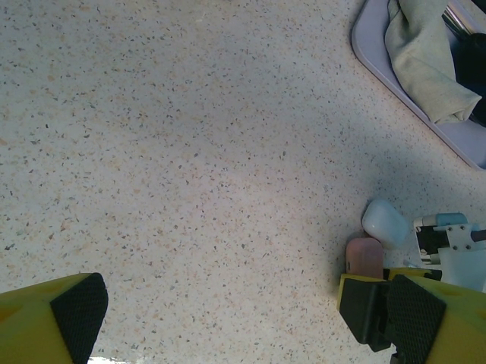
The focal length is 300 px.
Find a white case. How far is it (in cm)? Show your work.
Location: (386, 222)
Opposite edges: (375, 238), (396, 210)
Size in the image = √((396 - 375)² + (238 - 210)²) = 35 px
Physical size ≈ 4.1 cm
Distance from the camera = focal length × physical size / size in the image = 300 × 4.1 / 35 = 35.1 cm
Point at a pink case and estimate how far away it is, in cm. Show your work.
Location: (365, 258)
Opposite edges: (345, 257), (382, 258)
Size in the image = √((382 - 345)² + (258 - 257)²) = 37 px
Physical size ≈ 4.2 cm
Distance from the camera = focal length × physical size / size in the image = 300 × 4.2 / 37 = 34.1 cm
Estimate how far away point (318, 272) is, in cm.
31.4
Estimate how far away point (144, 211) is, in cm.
25.1
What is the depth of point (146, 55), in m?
0.266
